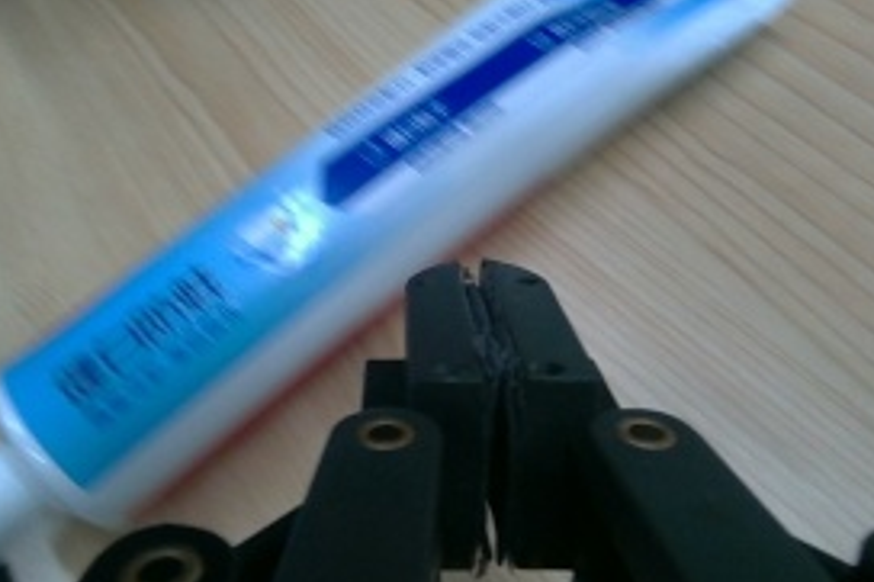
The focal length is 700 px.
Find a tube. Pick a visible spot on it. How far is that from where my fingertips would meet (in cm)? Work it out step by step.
Where the fingertips would meet: at (465, 320), depth ~ 11.2 cm
Tube: at (371, 217), depth ~ 13.4 cm
Forward = object depth - fingertip depth = 13.4 - 11.2 = 2.2 cm
Right of the fingertips ~ -1.6 cm
Down from the fingertips ~ -1.8 cm
Distance = sqrt(forward**2 + right**2 + down**2) = sqrt(2.2**2 + (-1.6)**2 + (-1.8)**2) = 3.3 cm
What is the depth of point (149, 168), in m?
0.19
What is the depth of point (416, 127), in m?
0.14
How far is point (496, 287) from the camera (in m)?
0.10
